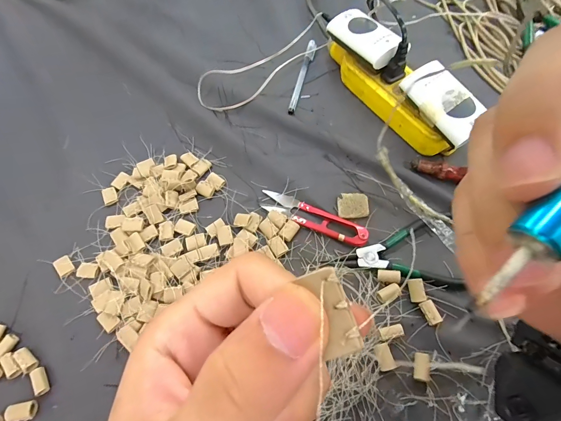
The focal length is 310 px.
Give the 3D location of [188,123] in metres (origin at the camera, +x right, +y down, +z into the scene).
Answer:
(-0.117, -0.109, 0.398)

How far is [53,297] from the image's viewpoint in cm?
29.7

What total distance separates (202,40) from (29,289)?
0.387 meters

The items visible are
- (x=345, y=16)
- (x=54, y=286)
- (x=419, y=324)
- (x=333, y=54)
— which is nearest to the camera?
(x=419, y=324)

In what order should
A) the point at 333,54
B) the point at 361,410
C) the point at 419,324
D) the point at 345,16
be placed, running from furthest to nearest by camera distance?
the point at 333,54
the point at 345,16
the point at 419,324
the point at 361,410

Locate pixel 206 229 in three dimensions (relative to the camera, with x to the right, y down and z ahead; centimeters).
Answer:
(-7.7, 1.9, 32.6)

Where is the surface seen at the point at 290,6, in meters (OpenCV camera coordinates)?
(0.015, -0.310, 0.479)

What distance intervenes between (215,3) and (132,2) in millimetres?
139

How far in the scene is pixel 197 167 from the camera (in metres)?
0.362

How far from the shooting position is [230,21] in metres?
0.483

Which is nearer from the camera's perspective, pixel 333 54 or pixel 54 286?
pixel 54 286

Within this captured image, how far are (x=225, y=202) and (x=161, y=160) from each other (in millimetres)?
95

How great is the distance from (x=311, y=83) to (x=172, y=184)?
0.747ft

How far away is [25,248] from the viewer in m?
0.328

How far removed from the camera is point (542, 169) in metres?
0.062

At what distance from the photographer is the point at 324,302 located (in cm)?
7.2

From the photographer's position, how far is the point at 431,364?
253 mm

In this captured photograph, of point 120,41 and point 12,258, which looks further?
point 120,41

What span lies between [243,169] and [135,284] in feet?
0.539

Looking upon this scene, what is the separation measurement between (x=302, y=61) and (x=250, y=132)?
5.42 inches

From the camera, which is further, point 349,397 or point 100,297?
point 100,297

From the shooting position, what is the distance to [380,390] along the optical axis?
254mm

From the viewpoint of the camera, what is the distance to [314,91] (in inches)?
16.36
